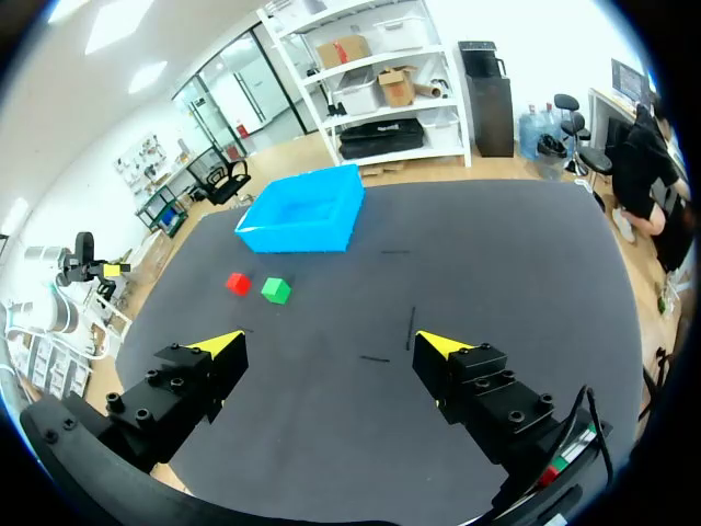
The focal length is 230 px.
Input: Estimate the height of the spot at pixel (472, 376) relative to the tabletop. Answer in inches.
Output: 7.1
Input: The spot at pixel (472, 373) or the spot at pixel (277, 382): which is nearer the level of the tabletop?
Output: spot at pixel (277, 382)
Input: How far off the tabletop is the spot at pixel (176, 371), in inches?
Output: 8.7
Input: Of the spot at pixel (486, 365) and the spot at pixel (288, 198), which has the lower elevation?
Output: spot at pixel (288, 198)
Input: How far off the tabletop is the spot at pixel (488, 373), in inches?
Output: 7.0
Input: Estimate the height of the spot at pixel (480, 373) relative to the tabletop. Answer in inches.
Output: 7.0
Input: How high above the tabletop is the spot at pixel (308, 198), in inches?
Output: 0.6
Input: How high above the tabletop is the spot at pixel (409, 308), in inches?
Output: 0.0
